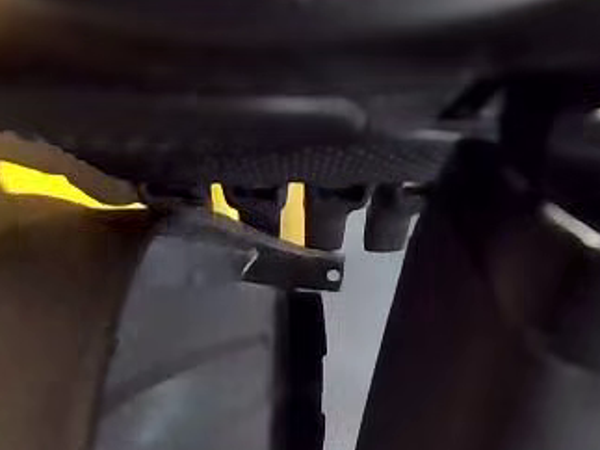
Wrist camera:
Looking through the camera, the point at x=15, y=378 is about 7.2 centimetres away.
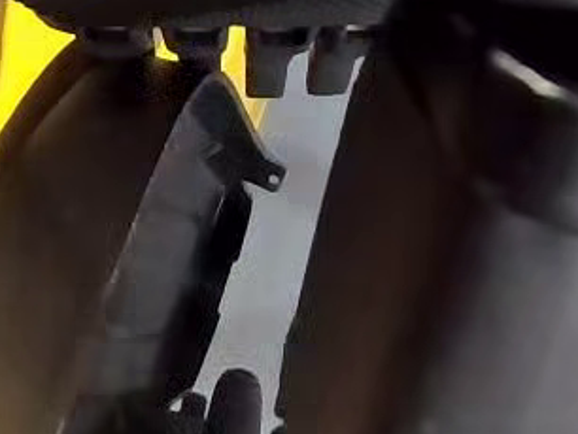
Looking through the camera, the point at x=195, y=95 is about 14.8 centimetres away.
